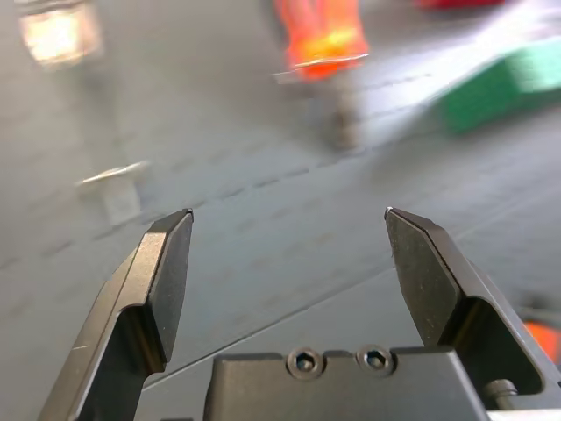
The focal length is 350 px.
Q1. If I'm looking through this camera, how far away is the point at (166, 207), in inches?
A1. approx. 9.3 inches

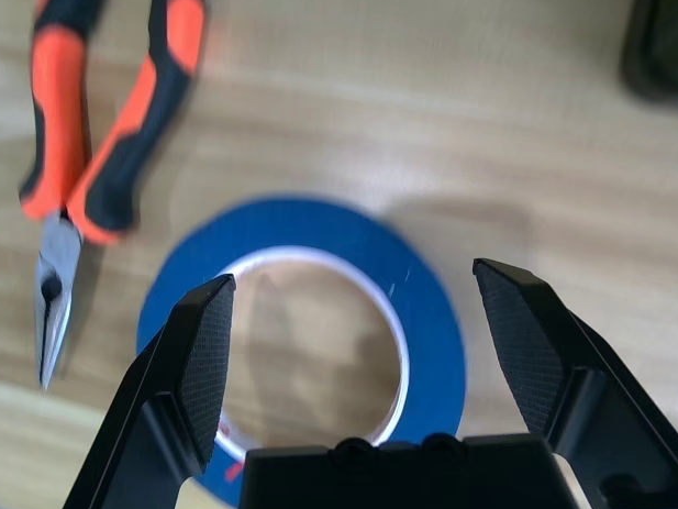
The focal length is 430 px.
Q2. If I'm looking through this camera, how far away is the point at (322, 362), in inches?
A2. approx. 7.4 inches

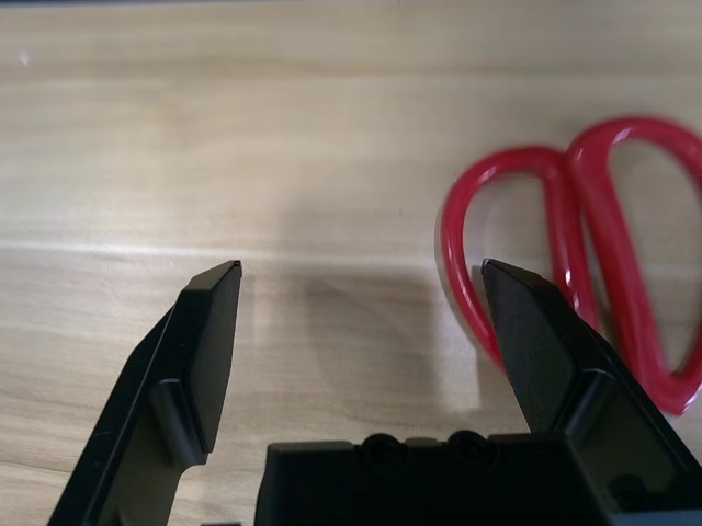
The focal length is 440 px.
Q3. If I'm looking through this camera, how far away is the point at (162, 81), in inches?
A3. approx. 7.4 inches

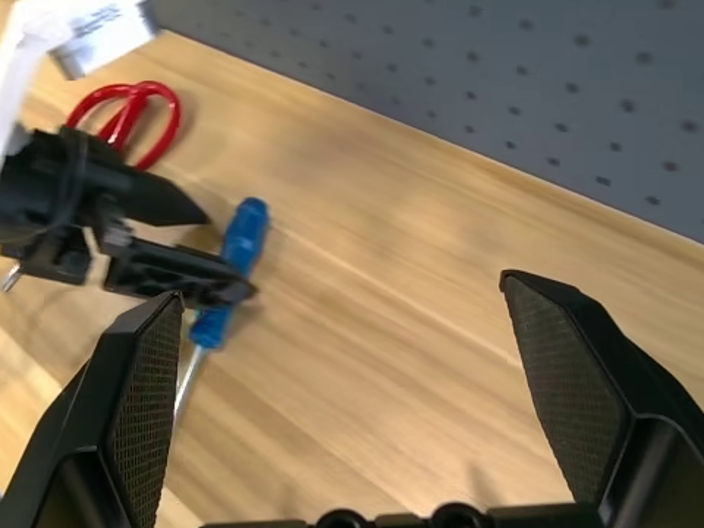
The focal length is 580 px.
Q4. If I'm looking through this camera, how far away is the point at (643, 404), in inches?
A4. approx. 3.3 inches

